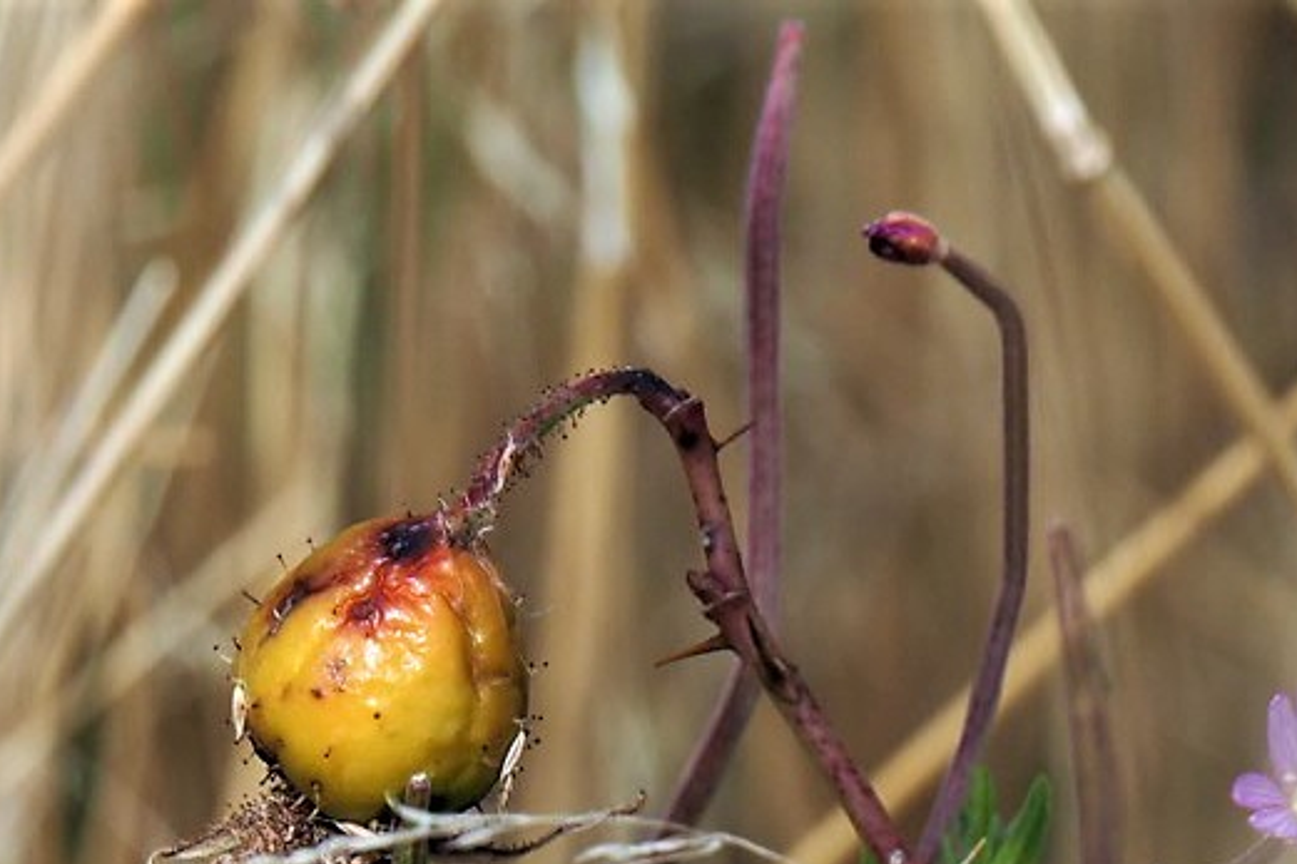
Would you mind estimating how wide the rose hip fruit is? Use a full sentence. A grasp on the rose hip fruit requires a jaw opening of about 0.013 m.
